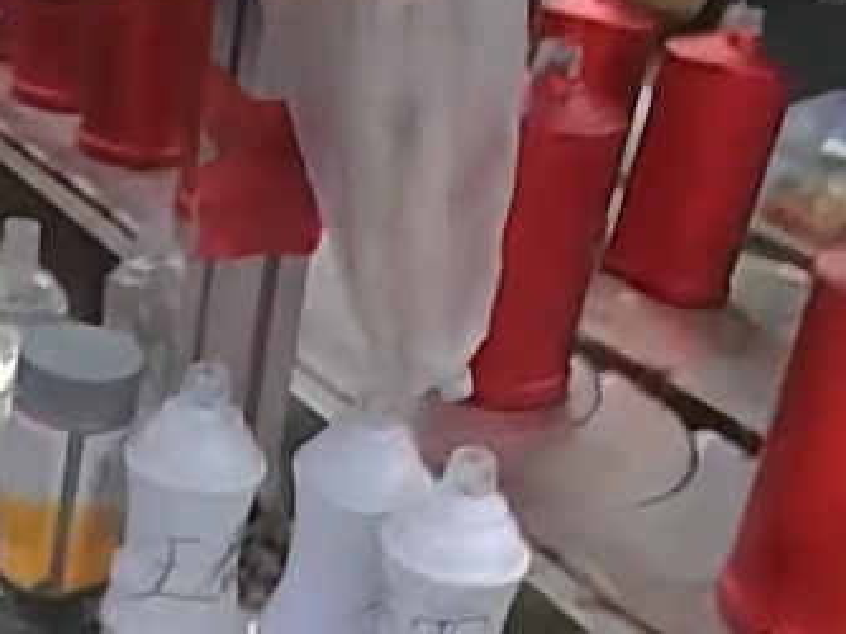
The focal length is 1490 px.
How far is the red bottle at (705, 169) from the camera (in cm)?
101.4
